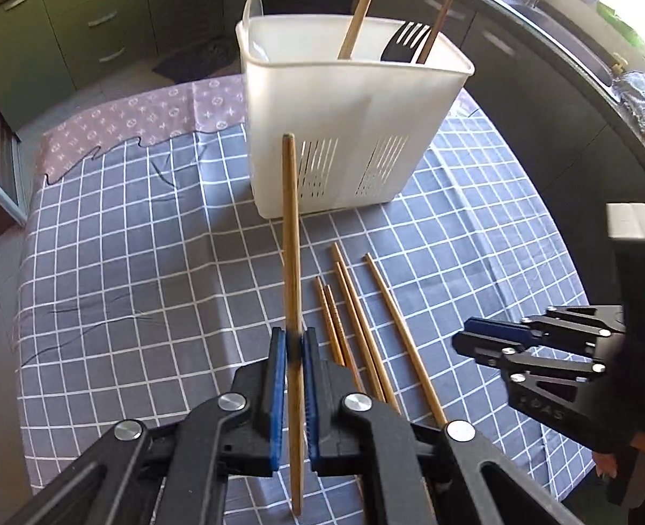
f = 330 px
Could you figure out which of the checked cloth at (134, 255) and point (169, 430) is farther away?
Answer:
The checked cloth at (134, 255)
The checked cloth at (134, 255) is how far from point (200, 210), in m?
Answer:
0.071 meters
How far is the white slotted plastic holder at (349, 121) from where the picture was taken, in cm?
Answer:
18.8 centimeters
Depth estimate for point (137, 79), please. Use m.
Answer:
1.313 meters
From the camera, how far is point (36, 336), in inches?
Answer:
7.8 inches
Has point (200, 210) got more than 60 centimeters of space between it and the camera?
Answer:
Nope
